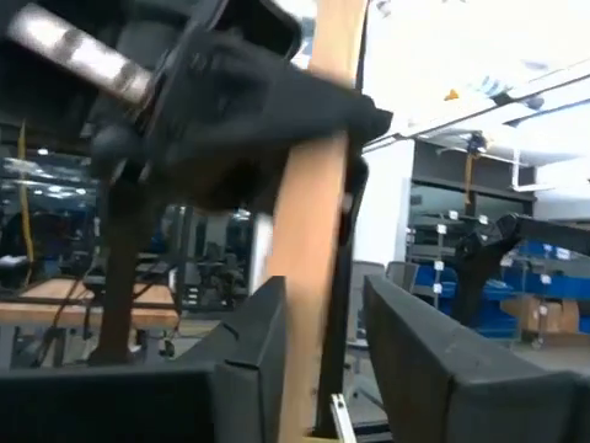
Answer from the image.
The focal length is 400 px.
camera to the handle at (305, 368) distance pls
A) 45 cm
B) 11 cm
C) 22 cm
B
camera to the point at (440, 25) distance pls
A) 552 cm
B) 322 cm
B
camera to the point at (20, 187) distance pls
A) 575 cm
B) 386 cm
B
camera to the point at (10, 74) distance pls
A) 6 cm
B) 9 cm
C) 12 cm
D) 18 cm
C
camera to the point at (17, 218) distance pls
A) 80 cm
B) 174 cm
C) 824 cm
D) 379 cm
D
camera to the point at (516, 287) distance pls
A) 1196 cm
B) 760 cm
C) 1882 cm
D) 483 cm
D
